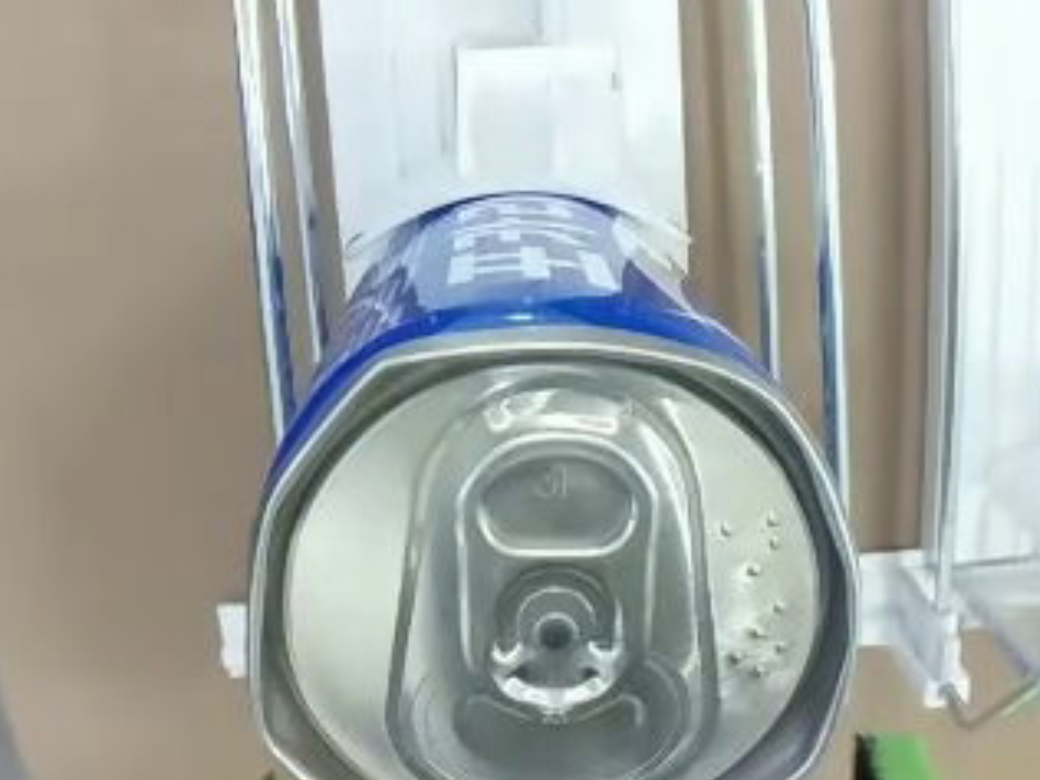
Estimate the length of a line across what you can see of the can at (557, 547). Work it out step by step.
Physical span ≈ 5.0 cm
Edge pixels: (285, 445), (849, 657)
Span in pixels = sqrt((849 - 285)^2 + (657 - 445)^2) = 603 px
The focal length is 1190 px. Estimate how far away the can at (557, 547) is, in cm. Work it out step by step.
Distance from the camera = focal length * physical span / span in pixels = 1190 * 5.0 / 603 = 9.9 cm
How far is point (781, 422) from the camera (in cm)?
9.2
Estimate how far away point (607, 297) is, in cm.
9.7
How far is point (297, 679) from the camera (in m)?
0.10
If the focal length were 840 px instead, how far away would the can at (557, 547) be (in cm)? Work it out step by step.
Distance from the camera = focal length * physical span / span in pixels = 840 * 5.0 / 603 = 7.0 cm
